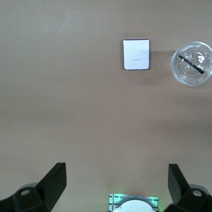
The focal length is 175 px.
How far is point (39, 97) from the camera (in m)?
0.574
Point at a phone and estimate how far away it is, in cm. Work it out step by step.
Location: (136, 54)
Opposite edges: (135, 39), (137, 69)
Apparent size = √((137 − 135)² + (69 − 39)²) = 30 px
Real size ≈ 8.6 cm
Depth = focal length × real size / apparent size = 175 × 8.6 / 30 = 50.2 cm
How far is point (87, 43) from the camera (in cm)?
51.9
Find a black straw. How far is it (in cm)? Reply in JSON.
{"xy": [193, 63], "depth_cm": 39.8}
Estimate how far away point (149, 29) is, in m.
0.504
